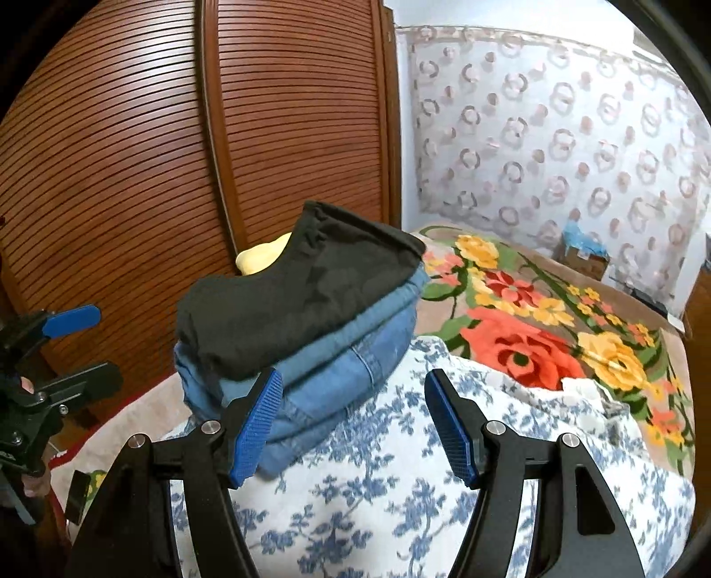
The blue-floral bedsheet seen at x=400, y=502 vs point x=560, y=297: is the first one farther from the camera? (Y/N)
N.

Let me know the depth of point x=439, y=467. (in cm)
Somewhere near 23.6 cm.

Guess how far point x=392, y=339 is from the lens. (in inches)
Maybe 12.3 in.

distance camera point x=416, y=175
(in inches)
I'd say 79.3 in.

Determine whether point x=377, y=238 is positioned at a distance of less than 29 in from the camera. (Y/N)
Y.

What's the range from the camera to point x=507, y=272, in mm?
976 mm from the camera.

